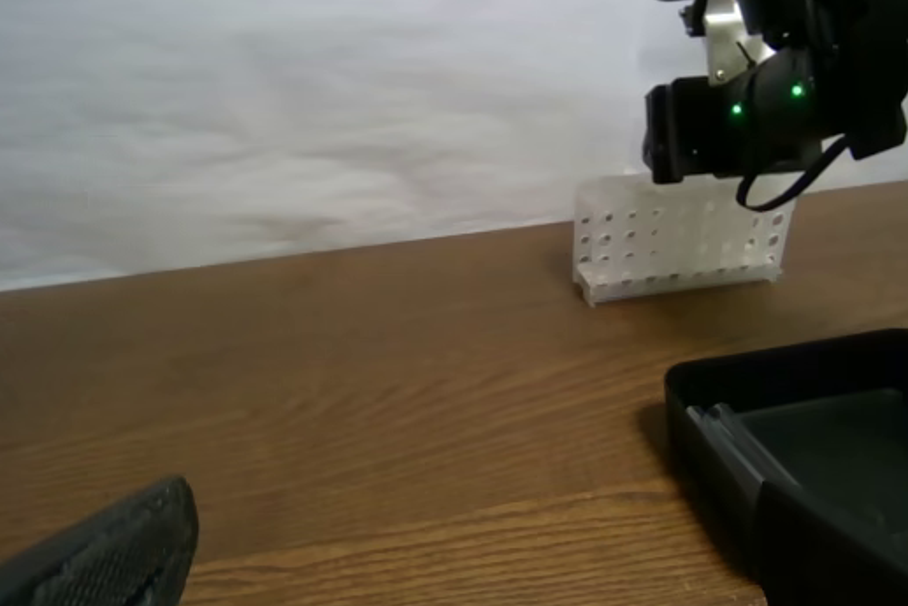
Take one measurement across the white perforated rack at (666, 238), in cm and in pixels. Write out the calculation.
Real size: about 18.7 cm
Edges: (575, 240), (785, 240)
Size in the image = 785 - 575 = 210 px
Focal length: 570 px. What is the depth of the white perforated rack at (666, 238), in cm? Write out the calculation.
Depth = focal length * real size / size in the image = 570 * 18.7 / 210 = 50.8 cm
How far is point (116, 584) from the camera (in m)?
0.078
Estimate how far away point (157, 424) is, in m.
0.389
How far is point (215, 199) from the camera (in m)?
0.583
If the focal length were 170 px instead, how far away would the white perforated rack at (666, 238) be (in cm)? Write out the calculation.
Depth = focal length * real size / size in the image = 170 * 18.7 / 210 = 15.1 cm
